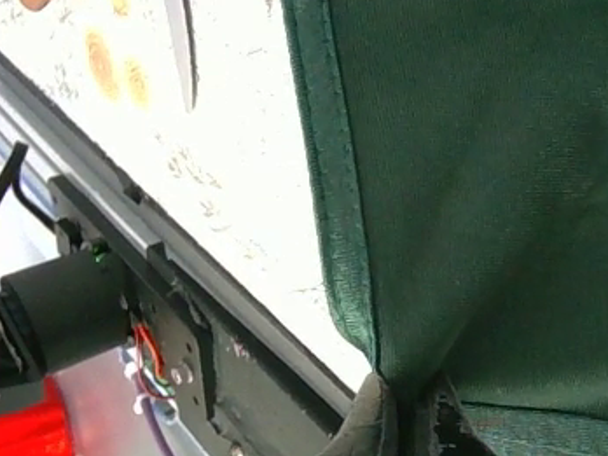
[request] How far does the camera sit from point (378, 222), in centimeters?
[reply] I'd say 13 centimeters.
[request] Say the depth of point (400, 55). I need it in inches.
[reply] Close to 5 inches.
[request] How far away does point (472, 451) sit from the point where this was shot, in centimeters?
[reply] Maybe 9 centimeters.
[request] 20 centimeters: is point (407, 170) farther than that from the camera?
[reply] no
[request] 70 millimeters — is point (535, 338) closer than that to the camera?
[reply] no
